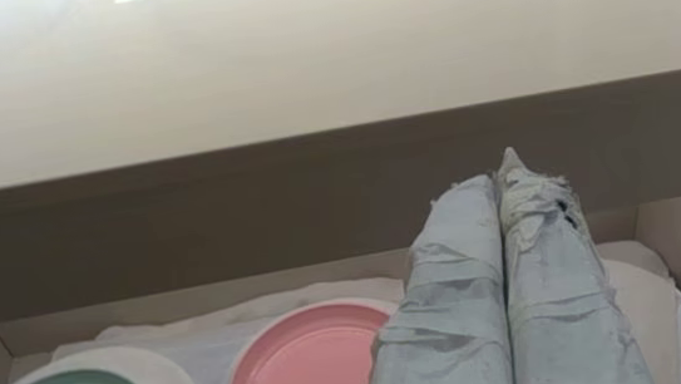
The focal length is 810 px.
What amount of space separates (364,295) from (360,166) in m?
0.498

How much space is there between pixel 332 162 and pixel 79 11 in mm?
245

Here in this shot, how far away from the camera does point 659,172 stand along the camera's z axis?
47.0 centimetres

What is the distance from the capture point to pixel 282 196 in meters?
0.446

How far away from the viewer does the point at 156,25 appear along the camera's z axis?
544 mm

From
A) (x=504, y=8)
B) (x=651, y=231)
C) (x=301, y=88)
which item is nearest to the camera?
(x=301, y=88)

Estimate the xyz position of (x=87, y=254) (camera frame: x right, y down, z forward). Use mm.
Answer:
(-137, 35, 460)

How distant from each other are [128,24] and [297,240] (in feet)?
0.636

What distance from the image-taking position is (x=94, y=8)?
0.577 m

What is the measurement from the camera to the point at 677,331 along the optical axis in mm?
787

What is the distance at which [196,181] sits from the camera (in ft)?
1.430

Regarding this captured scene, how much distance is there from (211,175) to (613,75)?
220 mm

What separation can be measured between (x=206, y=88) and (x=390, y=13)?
126 millimetres

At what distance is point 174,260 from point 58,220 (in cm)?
6.5

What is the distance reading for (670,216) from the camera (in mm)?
880

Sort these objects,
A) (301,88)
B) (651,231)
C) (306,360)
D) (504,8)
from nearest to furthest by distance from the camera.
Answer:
1. (301,88)
2. (504,8)
3. (306,360)
4. (651,231)

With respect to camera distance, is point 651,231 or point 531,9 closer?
point 531,9

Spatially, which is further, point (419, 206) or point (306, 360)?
point (306, 360)

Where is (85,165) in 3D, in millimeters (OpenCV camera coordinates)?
(-129, -13, 432)

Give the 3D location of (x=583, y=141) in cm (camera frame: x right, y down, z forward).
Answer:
(13.7, -2.8, 44.3)

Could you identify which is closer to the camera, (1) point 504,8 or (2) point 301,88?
(2) point 301,88

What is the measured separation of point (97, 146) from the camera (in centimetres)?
44.3

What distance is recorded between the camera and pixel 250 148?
1.397 ft
